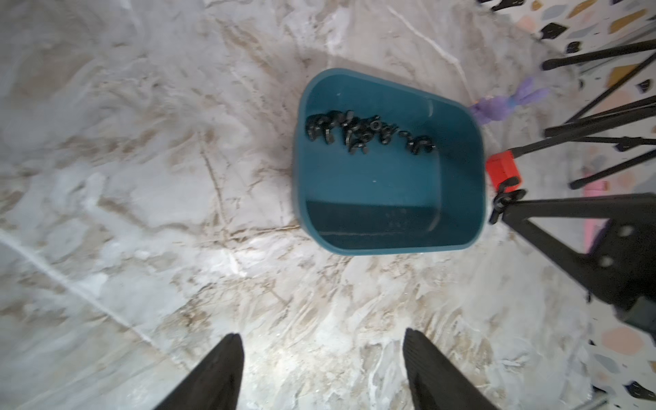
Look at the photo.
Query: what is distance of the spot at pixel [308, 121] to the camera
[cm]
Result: ~25.9 cm.
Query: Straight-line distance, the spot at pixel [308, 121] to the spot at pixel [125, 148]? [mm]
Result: ~171 mm.
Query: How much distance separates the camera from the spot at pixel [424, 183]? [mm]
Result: ~329 mm.
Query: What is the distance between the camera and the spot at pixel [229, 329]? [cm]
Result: ~22.6 cm.
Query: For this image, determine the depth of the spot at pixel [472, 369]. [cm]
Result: ~35.4 cm.
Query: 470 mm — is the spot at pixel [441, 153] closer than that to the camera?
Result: Yes.
